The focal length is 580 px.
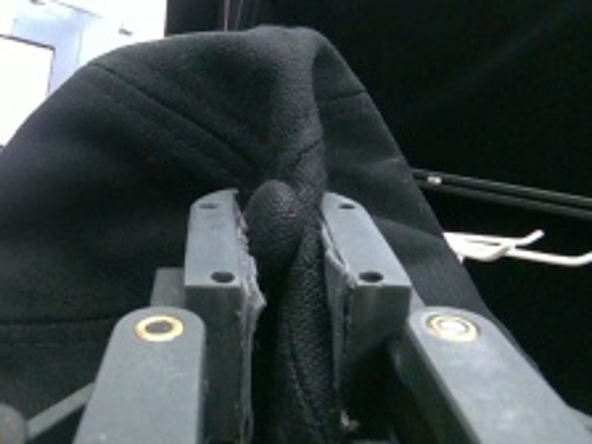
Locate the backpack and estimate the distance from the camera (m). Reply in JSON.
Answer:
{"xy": [91, 286], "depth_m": 0.158}

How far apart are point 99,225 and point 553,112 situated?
1.205 meters

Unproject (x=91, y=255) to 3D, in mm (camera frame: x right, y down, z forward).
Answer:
(-59, 10, 160)

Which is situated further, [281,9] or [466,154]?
[281,9]

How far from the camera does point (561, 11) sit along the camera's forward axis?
1189 millimetres

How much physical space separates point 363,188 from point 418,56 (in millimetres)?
1254

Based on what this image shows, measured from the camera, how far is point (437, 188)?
1327 millimetres

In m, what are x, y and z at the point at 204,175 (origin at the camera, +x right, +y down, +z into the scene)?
(-0.026, -0.013, 0.160)

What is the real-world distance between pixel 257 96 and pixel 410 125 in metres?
1.252

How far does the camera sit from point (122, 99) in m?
0.158

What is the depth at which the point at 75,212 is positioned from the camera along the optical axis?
0.159 meters

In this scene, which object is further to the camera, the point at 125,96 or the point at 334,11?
the point at 334,11

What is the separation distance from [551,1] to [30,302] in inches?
50.21

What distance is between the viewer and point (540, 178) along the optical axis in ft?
4.016

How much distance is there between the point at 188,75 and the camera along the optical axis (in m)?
0.162

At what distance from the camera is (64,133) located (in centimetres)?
15.8

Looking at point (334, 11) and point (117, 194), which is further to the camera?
point (334, 11)

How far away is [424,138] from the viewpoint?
53.15 inches
